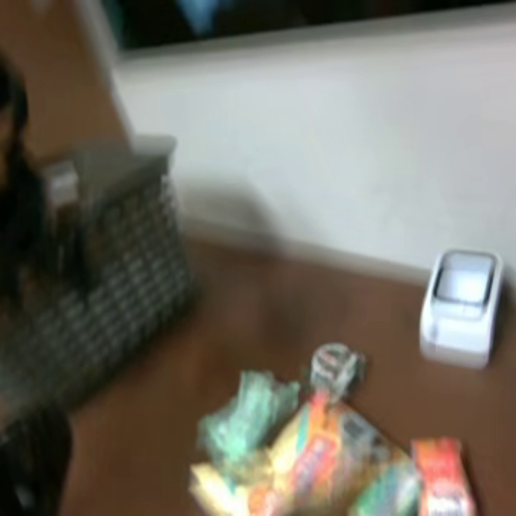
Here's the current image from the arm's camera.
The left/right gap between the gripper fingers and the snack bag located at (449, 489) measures 0.145 metres right.
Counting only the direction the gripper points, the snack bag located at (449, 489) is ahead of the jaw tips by 0.235 metres.
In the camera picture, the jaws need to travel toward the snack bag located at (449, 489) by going down.
